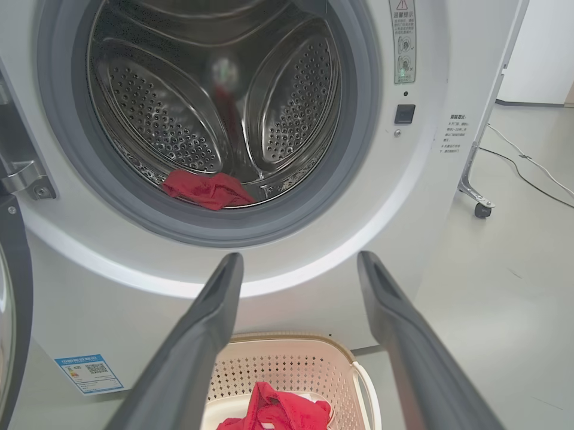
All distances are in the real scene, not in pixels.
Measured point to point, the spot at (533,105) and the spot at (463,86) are 287.3 centimeters apart.
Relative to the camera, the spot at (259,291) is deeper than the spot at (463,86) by 10.9 centimeters.
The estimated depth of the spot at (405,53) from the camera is 27.0 centimeters.
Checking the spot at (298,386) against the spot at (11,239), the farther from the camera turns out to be the spot at (298,386).
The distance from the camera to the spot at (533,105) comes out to 230.0 centimeters.
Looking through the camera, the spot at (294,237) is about 37.1 centimeters away.
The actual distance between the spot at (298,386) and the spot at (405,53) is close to 47.3 centimeters.
